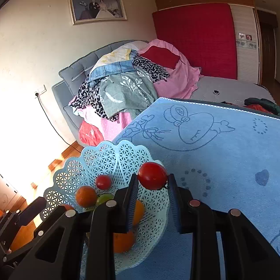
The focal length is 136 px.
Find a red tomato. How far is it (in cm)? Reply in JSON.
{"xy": [152, 175], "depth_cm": 11.3}
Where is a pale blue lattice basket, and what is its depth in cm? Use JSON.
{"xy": [113, 158], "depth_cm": 23.7}
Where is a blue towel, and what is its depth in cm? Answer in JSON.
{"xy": [252, 158], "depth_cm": 20.6}
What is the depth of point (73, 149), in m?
1.611
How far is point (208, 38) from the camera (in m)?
1.917
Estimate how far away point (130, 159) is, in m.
0.224
